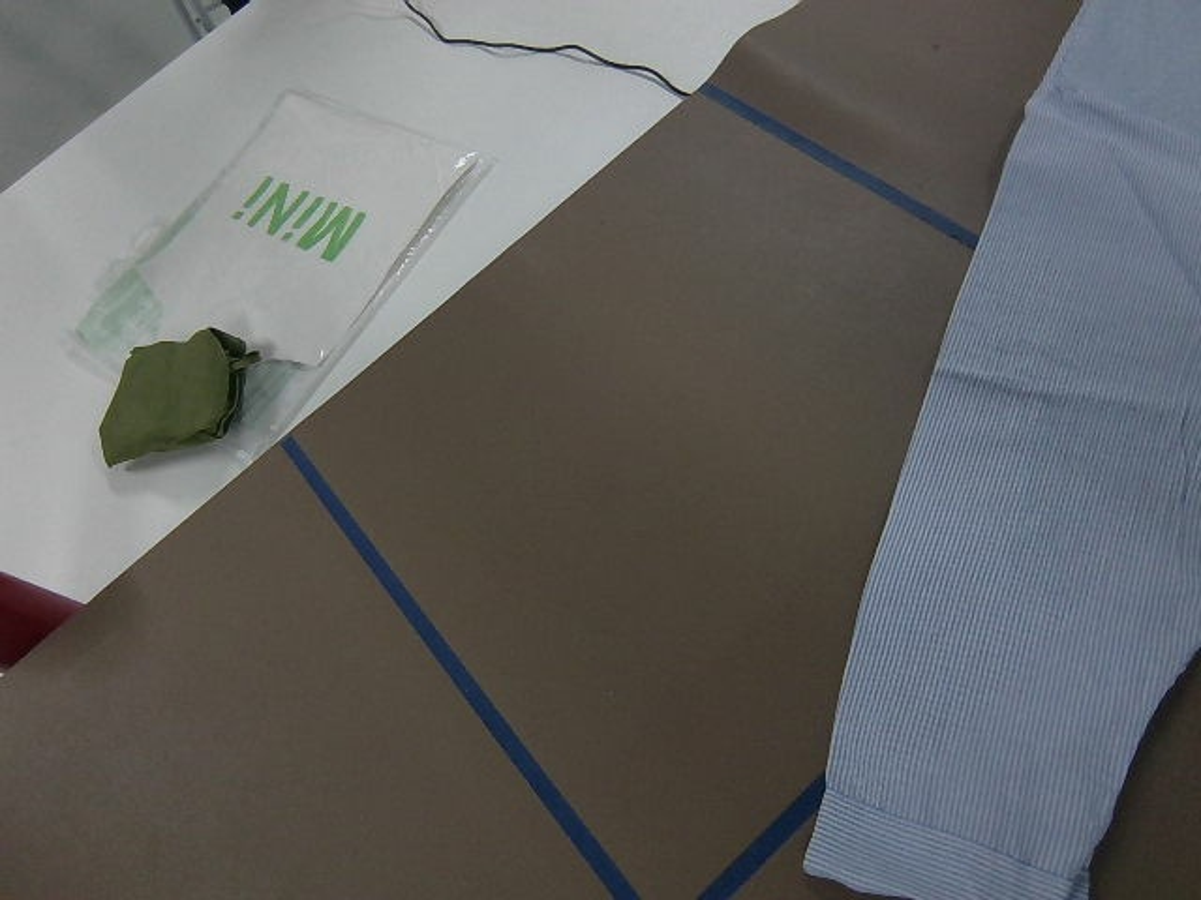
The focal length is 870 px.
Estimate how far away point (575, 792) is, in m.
0.45
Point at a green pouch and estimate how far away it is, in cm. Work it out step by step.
Location: (177, 398)
Endpoints: (108, 410), (244, 376)
Size in the image = sqrt((244 - 108)^2 + (410 - 376)^2) = 140 px
Physical size: about 12.2 cm
Depth = focal length * physical size / size in the image = 870 * 12.2 / 140 = 75.8 cm
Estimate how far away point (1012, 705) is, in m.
0.41
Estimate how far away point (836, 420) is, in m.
0.50
